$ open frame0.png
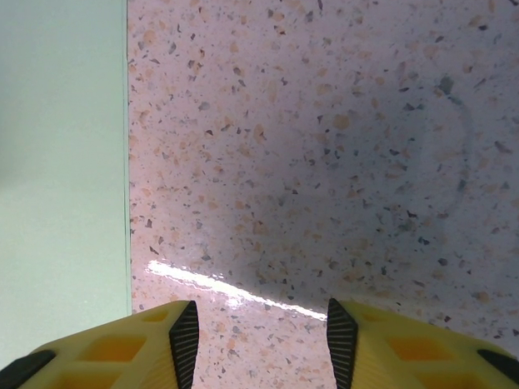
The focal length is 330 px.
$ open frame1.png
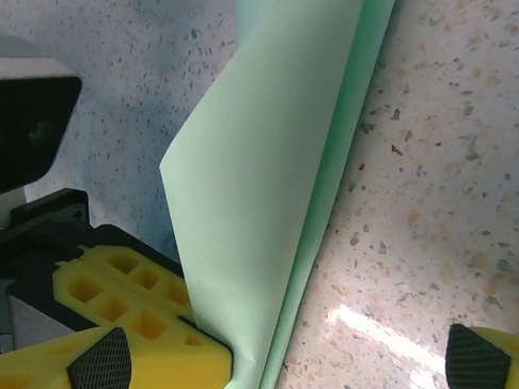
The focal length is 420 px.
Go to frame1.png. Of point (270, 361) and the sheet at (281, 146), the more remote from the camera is point (270, 361).
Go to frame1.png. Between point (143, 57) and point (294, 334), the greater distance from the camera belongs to point (143, 57).
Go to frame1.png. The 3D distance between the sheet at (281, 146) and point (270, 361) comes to 8.0 cm.
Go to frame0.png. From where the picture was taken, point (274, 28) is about 9.2 cm away.
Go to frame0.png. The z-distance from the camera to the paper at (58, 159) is 12.3 cm.
